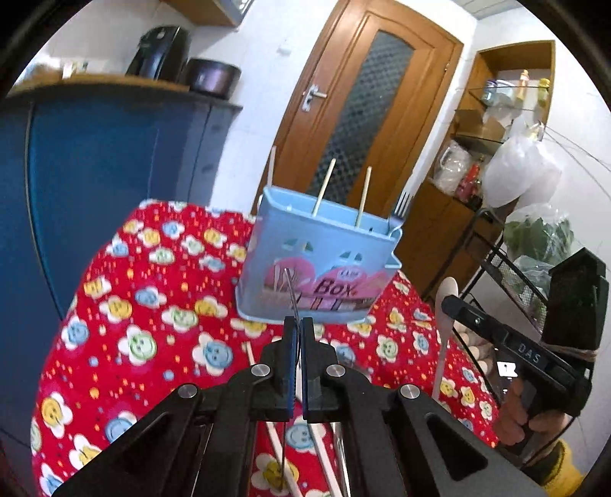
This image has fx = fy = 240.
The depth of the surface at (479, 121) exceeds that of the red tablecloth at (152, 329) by 59.1 centimetres.
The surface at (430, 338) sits 33.5 centimetres from the camera.
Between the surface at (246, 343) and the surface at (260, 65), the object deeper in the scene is the surface at (260, 65).
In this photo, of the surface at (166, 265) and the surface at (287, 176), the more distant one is the surface at (287, 176).
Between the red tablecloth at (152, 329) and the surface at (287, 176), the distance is 132.3 centimetres.
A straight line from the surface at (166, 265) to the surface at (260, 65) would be 136.9 centimetres long.
